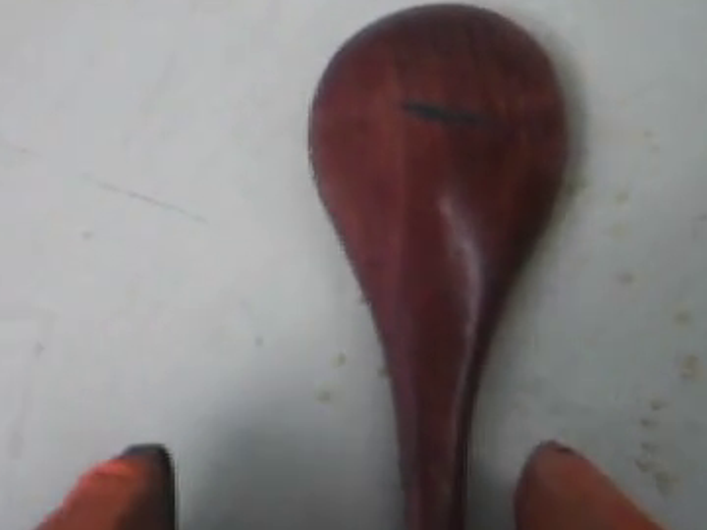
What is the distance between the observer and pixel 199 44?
15.2 centimetres

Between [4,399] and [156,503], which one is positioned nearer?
[156,503]

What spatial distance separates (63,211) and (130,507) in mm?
57

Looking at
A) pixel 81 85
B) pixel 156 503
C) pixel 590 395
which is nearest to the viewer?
pixel 156 503

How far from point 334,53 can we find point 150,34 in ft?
0.11

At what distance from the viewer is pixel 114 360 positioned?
5.17 inches

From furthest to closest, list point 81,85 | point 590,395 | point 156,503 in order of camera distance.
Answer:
1. point 81,85
2. point 590,395
3. point 156,503

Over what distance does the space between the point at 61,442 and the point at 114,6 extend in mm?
71

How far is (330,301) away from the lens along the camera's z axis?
0.13m

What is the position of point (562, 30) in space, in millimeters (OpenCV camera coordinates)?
(32, -36, 151)

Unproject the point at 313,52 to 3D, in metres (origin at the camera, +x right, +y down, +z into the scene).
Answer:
(-0.006, -0.033, 0.150)

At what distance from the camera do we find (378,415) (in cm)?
12.7

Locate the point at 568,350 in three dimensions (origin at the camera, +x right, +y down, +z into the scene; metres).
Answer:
(0.029, 0.011, 0.130)

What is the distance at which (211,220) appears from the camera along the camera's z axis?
0.14 metres

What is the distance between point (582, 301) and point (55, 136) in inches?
3.19

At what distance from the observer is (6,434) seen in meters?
0.13

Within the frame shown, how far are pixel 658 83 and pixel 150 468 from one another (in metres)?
0.09

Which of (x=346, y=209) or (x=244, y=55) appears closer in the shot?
(x=346, y=209)

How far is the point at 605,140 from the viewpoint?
14.2cm

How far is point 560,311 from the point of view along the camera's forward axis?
0.433 ft

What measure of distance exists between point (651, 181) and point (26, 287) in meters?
0.09

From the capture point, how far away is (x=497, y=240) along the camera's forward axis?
12.3 cm

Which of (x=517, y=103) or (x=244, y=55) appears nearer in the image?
(x=517, y=103)
